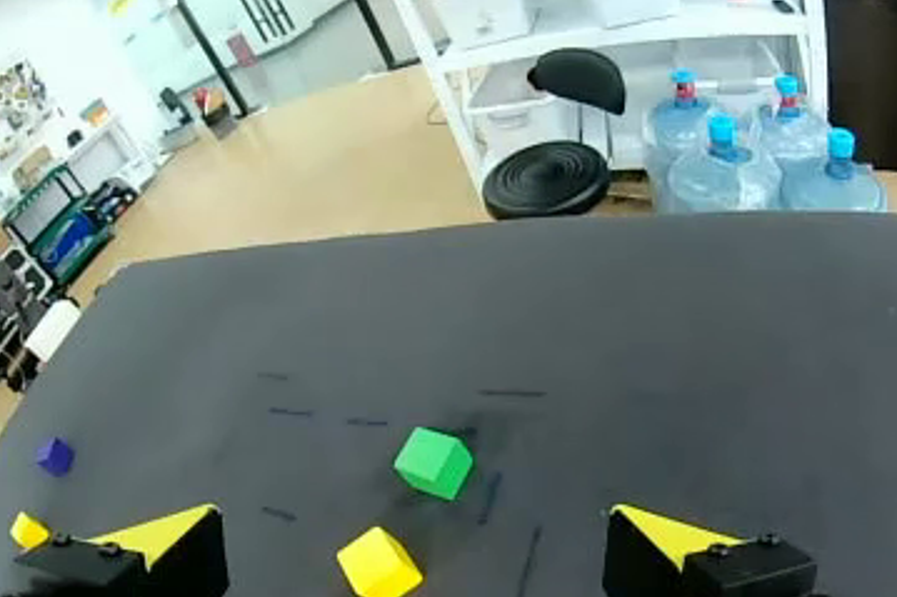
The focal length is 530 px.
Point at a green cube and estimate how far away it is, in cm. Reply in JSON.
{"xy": [436, 460], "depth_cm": 29.5}
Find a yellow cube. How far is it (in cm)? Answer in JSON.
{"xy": [376, 560], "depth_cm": 26.3}
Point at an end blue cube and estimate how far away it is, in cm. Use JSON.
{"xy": [53, 458], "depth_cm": 46.7}
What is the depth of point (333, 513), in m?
0.329
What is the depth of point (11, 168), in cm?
298.1
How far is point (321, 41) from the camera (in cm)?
329.1
